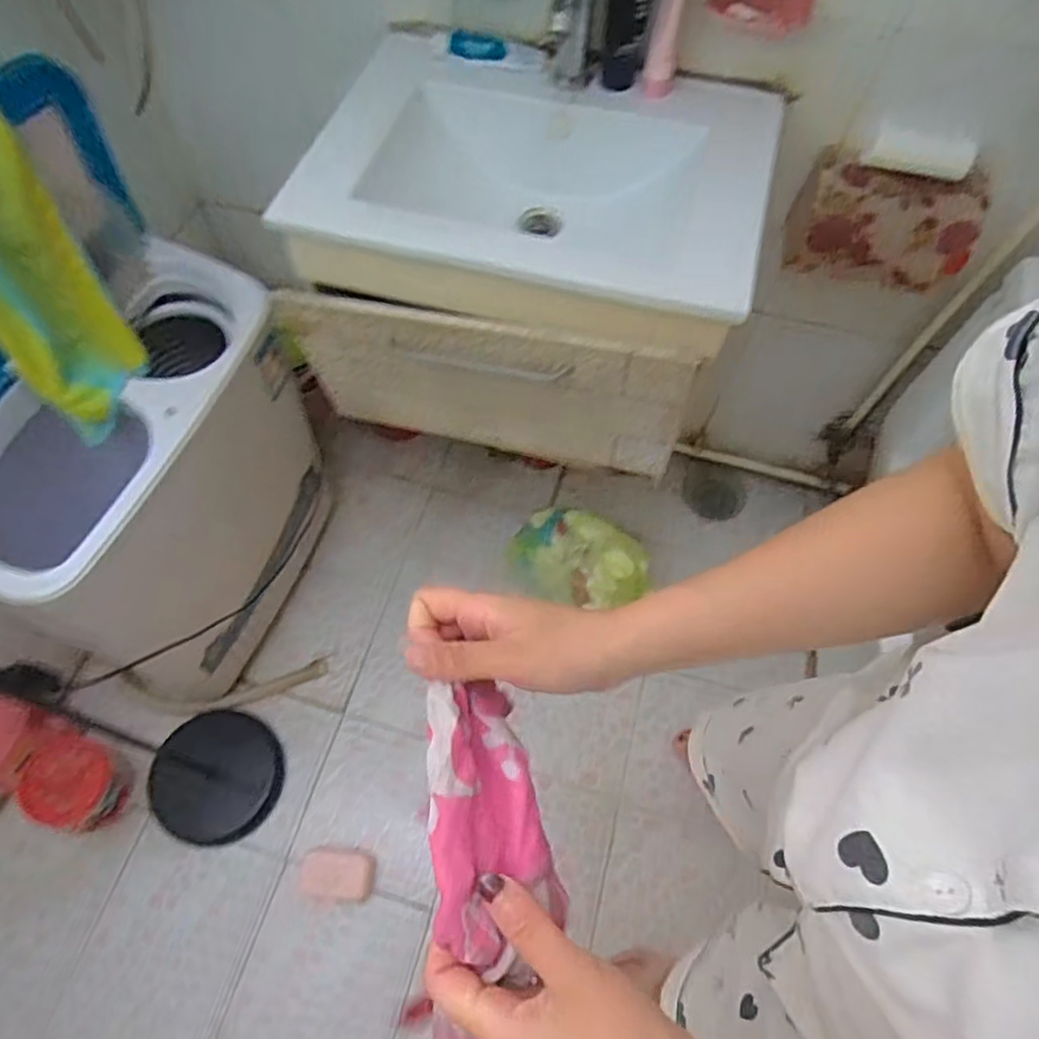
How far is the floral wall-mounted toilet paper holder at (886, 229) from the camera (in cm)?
99.6
